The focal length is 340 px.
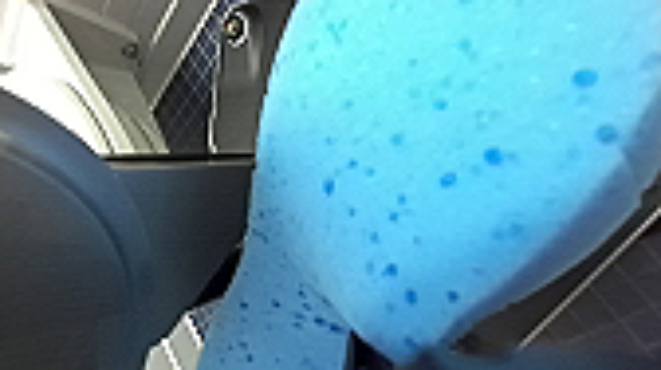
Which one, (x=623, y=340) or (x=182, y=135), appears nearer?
(x=623, y=340)

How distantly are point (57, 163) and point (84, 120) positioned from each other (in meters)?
0.682

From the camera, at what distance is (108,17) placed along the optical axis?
2.731ft

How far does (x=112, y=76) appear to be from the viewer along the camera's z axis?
0.867 meters

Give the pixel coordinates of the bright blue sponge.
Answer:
(442, 167)

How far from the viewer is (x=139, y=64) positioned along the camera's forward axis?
3.119 ft

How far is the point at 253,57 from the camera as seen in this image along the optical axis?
569mm

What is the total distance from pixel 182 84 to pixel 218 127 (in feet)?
1.666

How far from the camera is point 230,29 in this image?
0.590 meters

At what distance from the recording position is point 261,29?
1.834 feet

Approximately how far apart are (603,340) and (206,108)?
1010mm

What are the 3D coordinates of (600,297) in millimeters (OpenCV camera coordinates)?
(480, 188, 586)

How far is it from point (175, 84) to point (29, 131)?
106.2cm

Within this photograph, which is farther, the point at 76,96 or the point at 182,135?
the point at 182,135

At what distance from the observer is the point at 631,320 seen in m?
0.568

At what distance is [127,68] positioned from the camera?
0.917 m

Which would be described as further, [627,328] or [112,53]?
[112,53]

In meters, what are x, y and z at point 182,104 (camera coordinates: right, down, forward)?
(-0.409, -0.248, 1.015)
